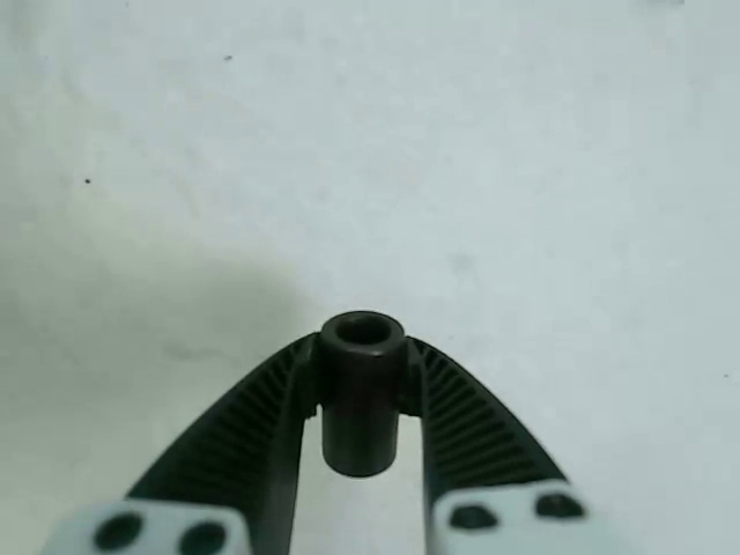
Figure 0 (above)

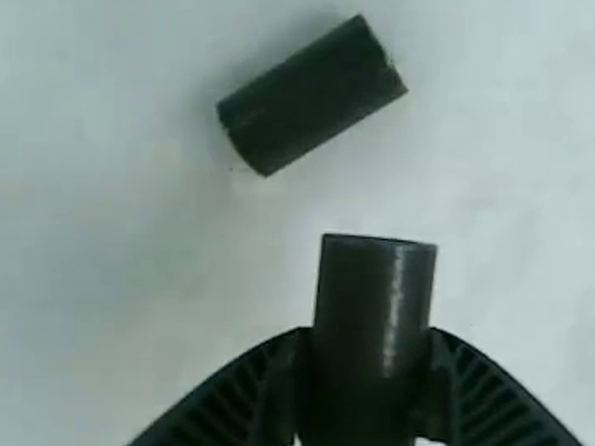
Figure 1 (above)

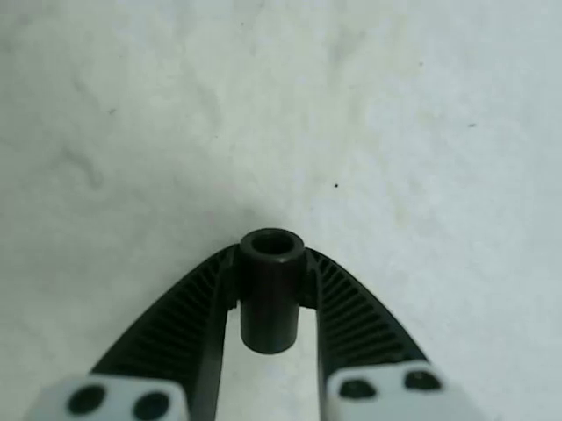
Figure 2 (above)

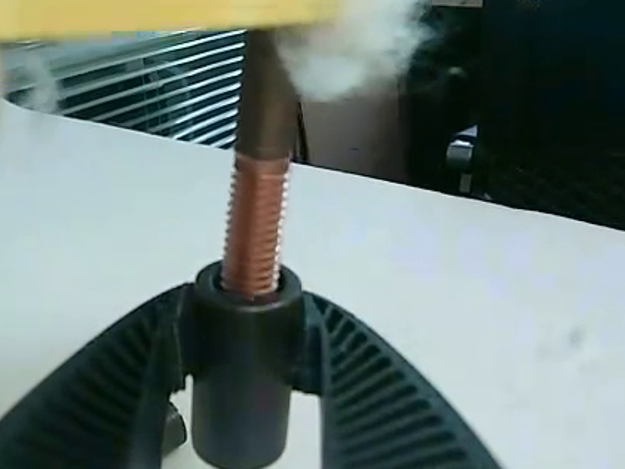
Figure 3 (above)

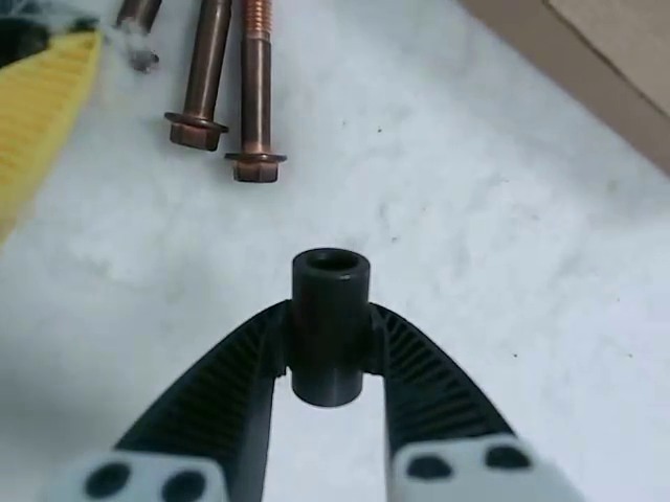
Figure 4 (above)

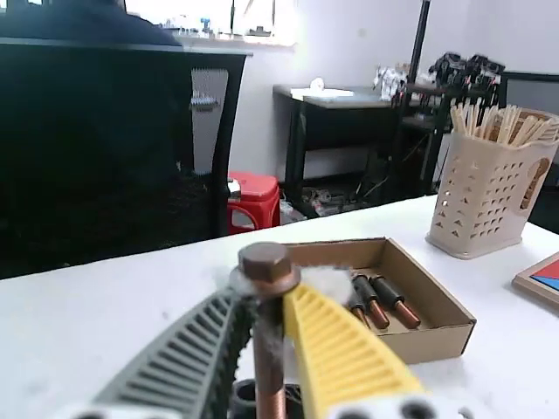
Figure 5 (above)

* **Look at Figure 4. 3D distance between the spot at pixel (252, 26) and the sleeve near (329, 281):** 0.09 m
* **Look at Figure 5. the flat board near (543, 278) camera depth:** 0.47 m
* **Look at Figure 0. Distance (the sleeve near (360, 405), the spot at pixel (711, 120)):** 0.15 m
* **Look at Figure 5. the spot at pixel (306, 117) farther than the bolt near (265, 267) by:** 2.20 m
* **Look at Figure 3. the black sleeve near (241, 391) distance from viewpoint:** 0.12 m
